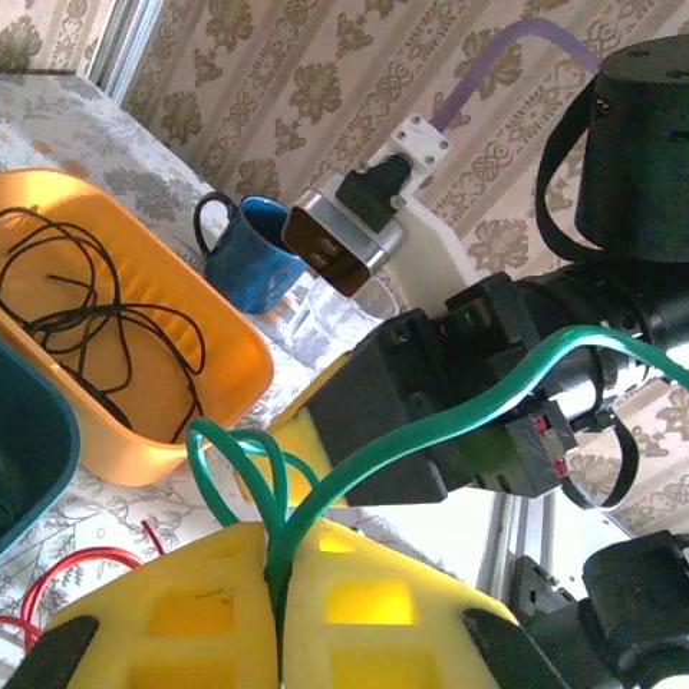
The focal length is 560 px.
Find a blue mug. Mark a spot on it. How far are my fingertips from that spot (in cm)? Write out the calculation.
Where the fingertips would meet: pixel (279, 550), depth ~ 9.4 cm
Blue mug: pixel (253, 269), depth ~ 51.6 cm
Ahead = object depth - fingertip depth = 51.6 - 9.4 = 42.2 cm
Right of the fingertips ~ -1.6 cm
Down from the fingertips ~ -10.5 cm
Straight-line distance = sqrt(ahead**2 + right**2 + down**2) = sqrt(42.2**2 + (-1.6)**2 + (-10.5)**2) = 43.5 cm
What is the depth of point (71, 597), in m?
0.296
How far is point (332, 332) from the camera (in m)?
0.530
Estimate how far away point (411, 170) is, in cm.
20.4
